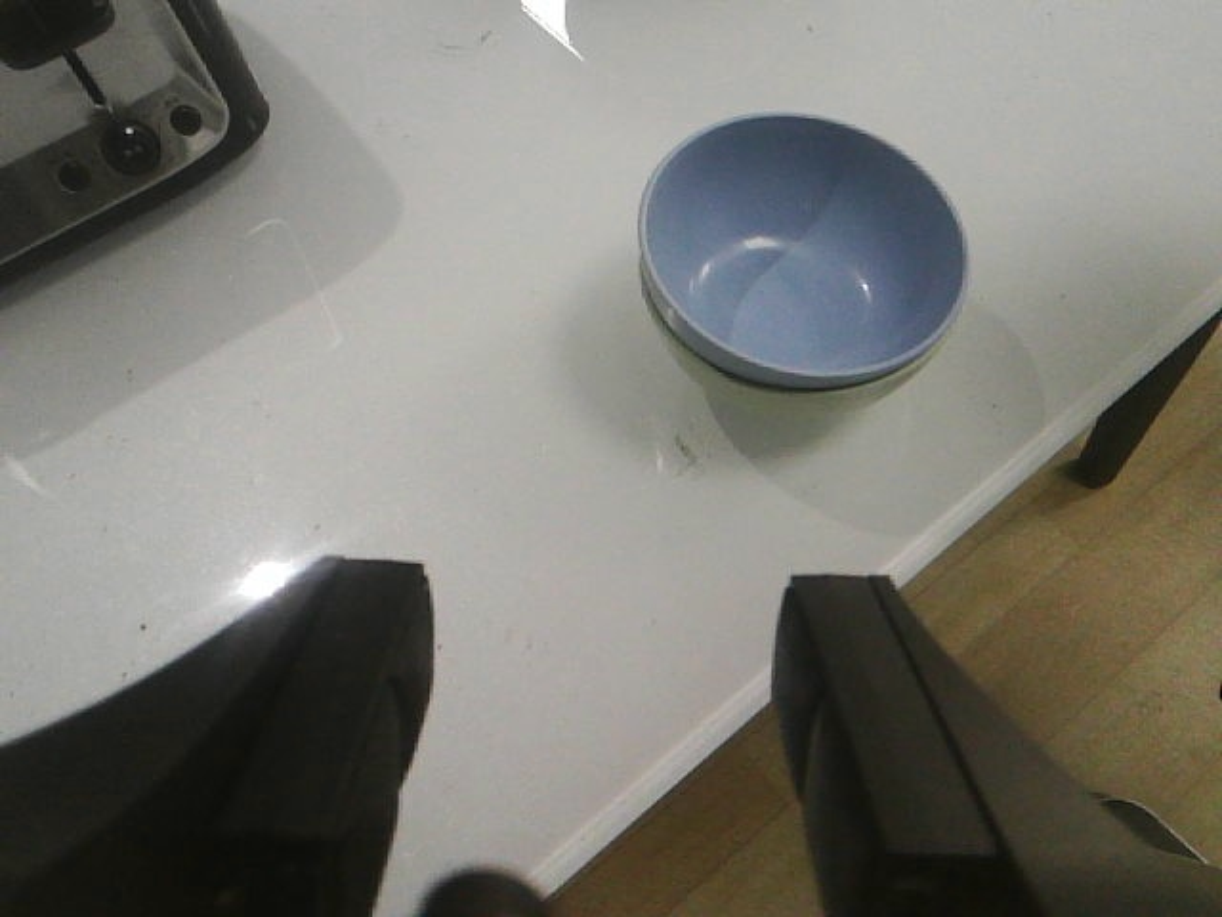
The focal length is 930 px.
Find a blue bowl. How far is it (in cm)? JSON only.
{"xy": [804, 253], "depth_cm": 43.2}
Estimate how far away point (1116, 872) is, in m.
0.068
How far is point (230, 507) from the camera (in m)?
0.410
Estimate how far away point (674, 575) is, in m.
0.380
